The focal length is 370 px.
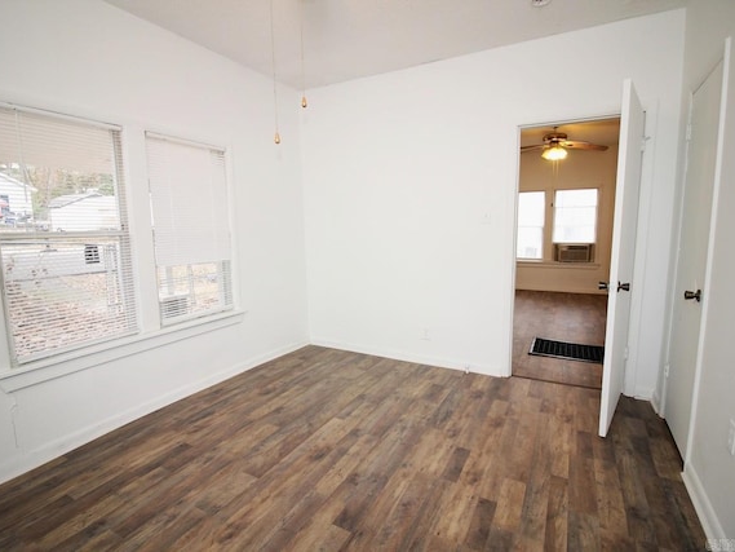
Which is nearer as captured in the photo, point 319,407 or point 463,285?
point 319,407

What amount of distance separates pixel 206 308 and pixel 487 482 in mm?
2570

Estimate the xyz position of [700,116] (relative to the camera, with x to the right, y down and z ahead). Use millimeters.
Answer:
(1984, -948, 2294)

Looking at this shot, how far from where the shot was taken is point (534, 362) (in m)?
3.83

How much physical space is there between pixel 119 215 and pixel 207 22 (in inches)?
60.3

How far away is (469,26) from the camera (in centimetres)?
285

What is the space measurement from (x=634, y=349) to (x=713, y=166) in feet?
5.12

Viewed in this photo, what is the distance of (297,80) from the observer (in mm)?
3862

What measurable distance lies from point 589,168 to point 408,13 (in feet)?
19.3

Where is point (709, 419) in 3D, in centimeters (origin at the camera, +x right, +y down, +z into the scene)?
(162, 68, 182)

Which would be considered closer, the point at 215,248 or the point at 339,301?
the point at 215,248

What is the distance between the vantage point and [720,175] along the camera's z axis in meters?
1.84

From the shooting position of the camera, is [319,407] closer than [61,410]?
No

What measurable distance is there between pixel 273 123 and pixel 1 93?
2.18m

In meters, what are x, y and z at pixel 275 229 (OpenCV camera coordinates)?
(-0.99, -0.50, 3.96)

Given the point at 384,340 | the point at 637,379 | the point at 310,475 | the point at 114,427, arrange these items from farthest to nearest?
the point at 384,340 → the point at 637,379 → the point at 114,427 → the point at 310,475

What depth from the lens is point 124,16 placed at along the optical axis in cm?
251

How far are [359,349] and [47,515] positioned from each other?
2863 mm

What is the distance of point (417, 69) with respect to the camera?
356 cm

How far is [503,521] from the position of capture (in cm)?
181

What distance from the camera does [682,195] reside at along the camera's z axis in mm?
2617

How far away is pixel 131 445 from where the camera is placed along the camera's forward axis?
7.96 feet

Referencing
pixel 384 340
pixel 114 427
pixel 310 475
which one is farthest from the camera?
pixel 384 340
